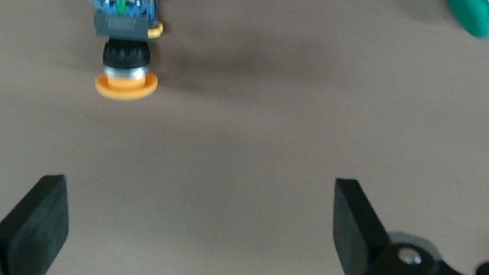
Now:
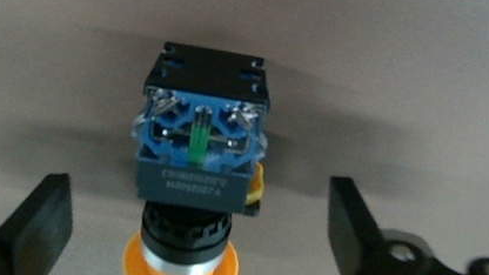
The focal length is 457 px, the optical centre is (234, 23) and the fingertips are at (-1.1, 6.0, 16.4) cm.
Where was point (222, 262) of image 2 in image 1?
[147, 75]
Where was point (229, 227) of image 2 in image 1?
[149, 55]
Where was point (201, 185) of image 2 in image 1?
[124, 24]
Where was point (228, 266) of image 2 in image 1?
[151, 78]
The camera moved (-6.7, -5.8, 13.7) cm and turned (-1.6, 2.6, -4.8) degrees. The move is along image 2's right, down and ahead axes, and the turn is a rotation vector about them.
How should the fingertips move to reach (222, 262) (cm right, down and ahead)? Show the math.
Match in image 1: (147, 75)
Lens distortion: small
Without the rotation = (147, 75) rotated by (1.6, -2.6, 4.8) degrees = (122, 54)
Disparity in y = 54 − 262 = -208 px
Pixels from centre = 54 − 23 = 31 px
Depth = (focal length × move down − pixels from centre × move ahead) ÷ disparity = (457 × (-5.8) − 31 × 13.7) ÷ (-208) = (-2650.6 − 424.7) ÷ (-208) = -3075.3 ÷ (-208) = 14.8 cm
Right of the camera = (x − centre x) × depth ÷ focal length = (222 − 234) × 14.8 ÷ 457 = -0.4 cm
Down from the camera = (y − centre y) × depth ÷ focal length = (262 − 23) × 14.8 ÷ 457 = 7.7 cm
Offset = (right, down, depth) − fingertips = (-0.4, 7.7, 14.8) − (-1.1, 6.0, 16.4) = (0.7, 1.7, -1.6) cm
Would closing now pinch that exact spot? maybe
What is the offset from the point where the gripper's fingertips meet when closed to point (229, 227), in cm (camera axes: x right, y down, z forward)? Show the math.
Match in image 1: (149, 55)
Lens distortion: small
Without the rotation = (149, 55) rotated by (1.6, -2.6, 4.8) degrees = (126, 34)
Disparity in y = 34 − 227 = -193 px
Pixels from centre = 34 − 23 = 11 px
Depth = (focal length × move down − pixels from centre × move ahead) ÷ disparity = (457 × (-5.8) − 11 × 13.7) ÷ (-193) = (-2650.6 − 150.7) ÷ (-193) = -2801.3 ÷ (-193) = 14.5 cm
Right of the camera = (x − centre x) × depth ÷ focal length = (229 − 234) × 14.5 ÷ 457 = -0.2 cm
Down from the camera = (y − centre y) × depth ÷ focal length = (227 − 23) × 14.5 ÷ 457 = 6.5 cm
Offset = (right, down, depth) − fingertips = (-0.2, 6.5, 14.5) − (-1.1, 6.0, 16.4) = (0.9, 0.5, -1.9) cm
Would closing now pinch that exact spot? yes
